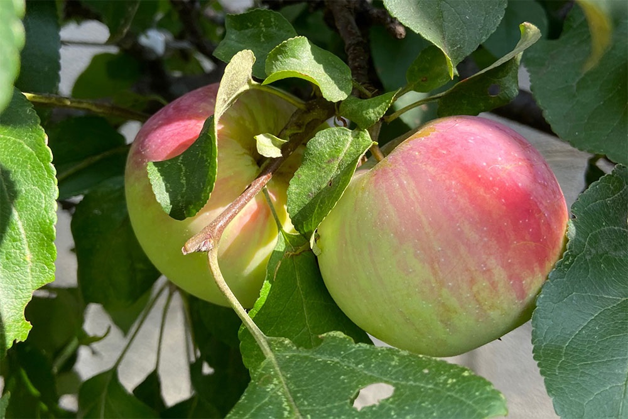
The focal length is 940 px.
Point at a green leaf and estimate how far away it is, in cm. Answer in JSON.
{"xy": [200, 156], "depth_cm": 25.9}
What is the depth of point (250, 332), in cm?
27.2
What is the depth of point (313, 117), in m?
0.293
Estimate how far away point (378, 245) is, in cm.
25.7
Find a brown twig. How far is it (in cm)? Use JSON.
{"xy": [268, 169], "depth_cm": 28.0}
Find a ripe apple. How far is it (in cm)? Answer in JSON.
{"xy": [445, 237], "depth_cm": 25.4}
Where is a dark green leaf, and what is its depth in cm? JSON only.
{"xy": [294, 302], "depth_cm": 27.8}
